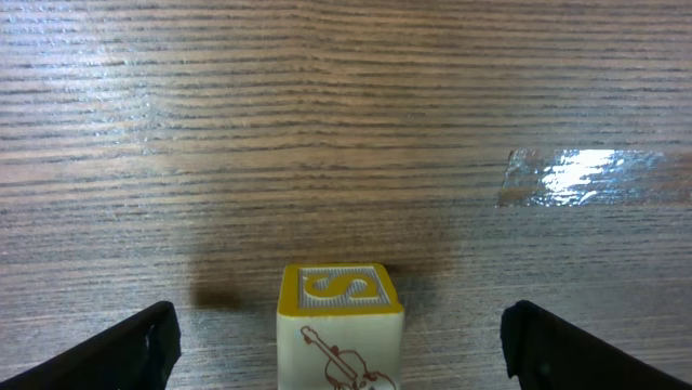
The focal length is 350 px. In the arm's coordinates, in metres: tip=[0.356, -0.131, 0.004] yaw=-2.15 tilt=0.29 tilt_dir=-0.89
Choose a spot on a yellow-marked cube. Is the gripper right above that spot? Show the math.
Yellow-marked cube: at (340, 313)
Where the gripper would land: (342, 320)
Error right in the image ~ -0.002 m
Error up in the image ~ 0.010 m
Image right, in the arm's axes = (cos(yaw), sin(yaw)) = (cos(-2.15), sin(-2.15)) = (-0.547, -0.837)
Image up, in the arm's axes = (-sin(yaw), cos(yaw)) = (0.837, -0.547)
Move = error right * image right + error up * image up = -0.002 * (-0.547, -0.837) + 0.010 * (0.837, -0.547) = (0.009, -0.004) m
Target = tip + move = (0.356, -0.131) + (0.009, -0.004) = (0.365, -0.135) m
Length of the move = sqrt(0.009**2 + (-0.004)**2) = 0.010 m
Lined up (within 0.02 m)? 0.010 < 0.02, so yes
